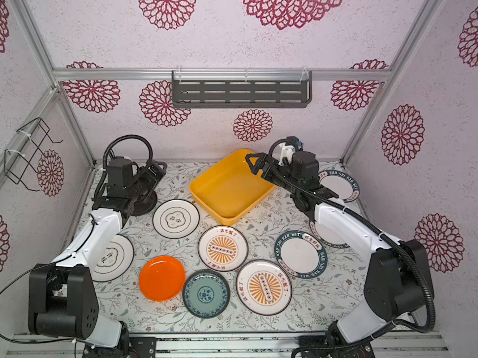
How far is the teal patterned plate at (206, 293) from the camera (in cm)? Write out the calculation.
Physical size ≈ 14.7 cm
Edge pixels: (189, 276), (223, 310)
Size in the image = √((223 - 189)² + (310 - 276)²) = 48 px
Focal length ≈ 270 px
Depth = focal length × physical size / size in the image = 270 × 14.7 / 48 = 82.7 cm
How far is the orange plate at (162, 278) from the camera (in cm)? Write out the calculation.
Physical size ≈ 15.8 cm
Edge pixels: (146, 262), (179, 295)
Size in the image = √((179 - 146)² + (295 - 262)²) = 47 px
Depth = focal length × physical size / size in the image = 270 × 15.8 / 47 = 90.8 cm
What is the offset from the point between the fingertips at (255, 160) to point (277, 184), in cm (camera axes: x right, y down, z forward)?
4.6, 7.7, -9.0
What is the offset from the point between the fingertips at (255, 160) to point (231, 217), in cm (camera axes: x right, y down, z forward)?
-6.7, 19.5, 10.3
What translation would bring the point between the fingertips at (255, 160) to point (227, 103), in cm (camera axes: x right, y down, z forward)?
-8.3, -21.5, 9.9
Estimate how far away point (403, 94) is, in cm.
93.7
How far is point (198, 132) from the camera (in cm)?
118.1
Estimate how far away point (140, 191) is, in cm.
73.9
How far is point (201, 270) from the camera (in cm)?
90.9
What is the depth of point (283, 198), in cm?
111.6
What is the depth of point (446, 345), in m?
0.764
